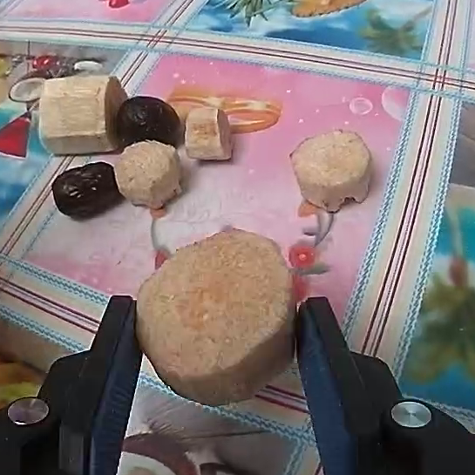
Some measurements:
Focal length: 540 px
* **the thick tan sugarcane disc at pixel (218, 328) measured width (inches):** 1.3
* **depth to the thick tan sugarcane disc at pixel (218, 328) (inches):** 4.1
